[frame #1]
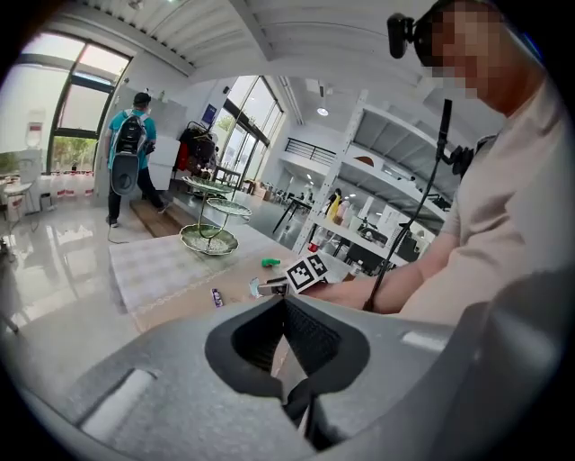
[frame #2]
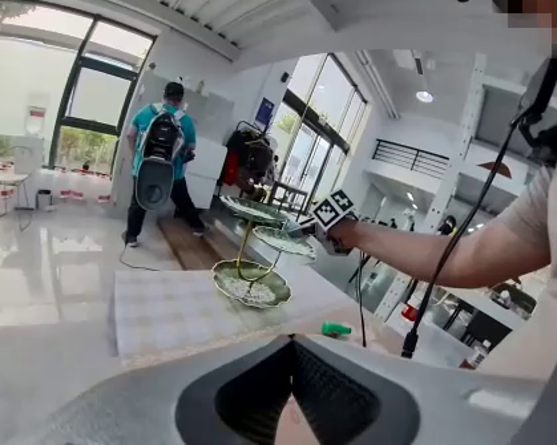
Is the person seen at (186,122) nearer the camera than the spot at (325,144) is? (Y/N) Y.
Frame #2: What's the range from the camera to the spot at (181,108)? About 237 centimeters.
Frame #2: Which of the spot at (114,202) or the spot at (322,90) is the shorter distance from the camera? The spot at (114,202).
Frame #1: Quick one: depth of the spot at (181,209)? About 199 centimeters.
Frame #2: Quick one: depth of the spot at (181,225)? About 264 centimeters.
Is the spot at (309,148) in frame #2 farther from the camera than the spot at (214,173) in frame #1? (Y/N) Y.
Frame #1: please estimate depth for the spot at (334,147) About 551 centimeters.
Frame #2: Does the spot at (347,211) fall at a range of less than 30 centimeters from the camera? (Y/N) N.
